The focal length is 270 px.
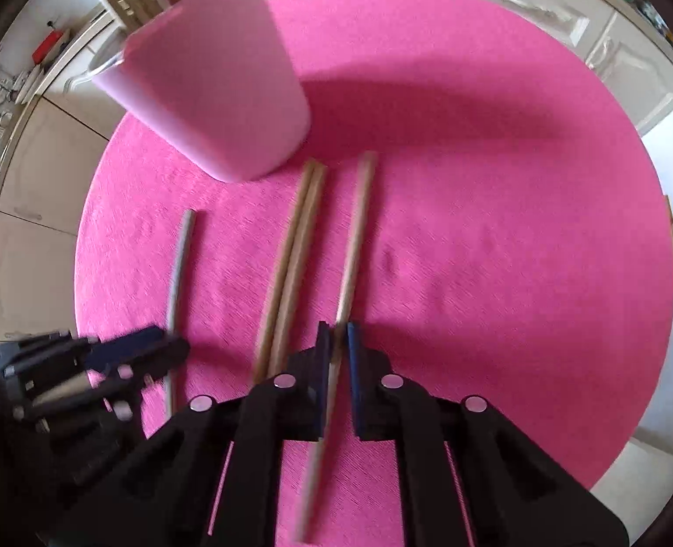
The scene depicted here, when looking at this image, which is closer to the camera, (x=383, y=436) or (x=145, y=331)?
(x=383, y=436)

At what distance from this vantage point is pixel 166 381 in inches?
5.25

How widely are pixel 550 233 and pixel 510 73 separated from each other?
128 millimetres

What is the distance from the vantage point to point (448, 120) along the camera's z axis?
13.1 cm

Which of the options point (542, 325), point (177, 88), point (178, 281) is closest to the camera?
point (177, 88)

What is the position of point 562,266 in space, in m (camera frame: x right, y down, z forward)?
(0.126, -0.002, 0.112)

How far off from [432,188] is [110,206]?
24.8 cm

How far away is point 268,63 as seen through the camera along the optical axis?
0.257ft

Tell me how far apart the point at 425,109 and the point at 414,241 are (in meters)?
0.084

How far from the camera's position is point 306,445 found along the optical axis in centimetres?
12.0

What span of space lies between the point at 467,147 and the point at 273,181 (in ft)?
0.369

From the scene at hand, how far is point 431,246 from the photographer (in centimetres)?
12.5

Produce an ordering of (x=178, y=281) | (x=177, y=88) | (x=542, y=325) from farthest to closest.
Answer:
1. (x=178, y=281)
2. (x=542, y=325)
3. (x=177, y=88)

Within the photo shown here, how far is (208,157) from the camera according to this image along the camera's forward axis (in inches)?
4.44

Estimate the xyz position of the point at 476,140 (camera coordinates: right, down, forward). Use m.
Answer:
(0.081, -0.076, 0.127)

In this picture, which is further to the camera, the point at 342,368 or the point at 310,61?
the point at 310,61

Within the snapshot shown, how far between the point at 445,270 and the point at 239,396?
12.6 cm

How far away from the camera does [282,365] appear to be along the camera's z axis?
0.130m

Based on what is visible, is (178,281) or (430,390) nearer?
(430,390)

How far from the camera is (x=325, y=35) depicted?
6.05 inches

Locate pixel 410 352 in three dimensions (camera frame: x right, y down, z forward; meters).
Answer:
(0.035, 0.038, 0.121)

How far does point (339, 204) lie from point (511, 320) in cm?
10.7

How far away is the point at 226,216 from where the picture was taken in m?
0.144
